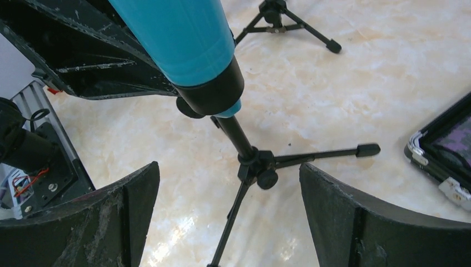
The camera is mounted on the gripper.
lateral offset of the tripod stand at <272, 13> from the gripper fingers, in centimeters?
Right: 6.0 centimeters
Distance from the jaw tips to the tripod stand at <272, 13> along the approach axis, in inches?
11.6 inches
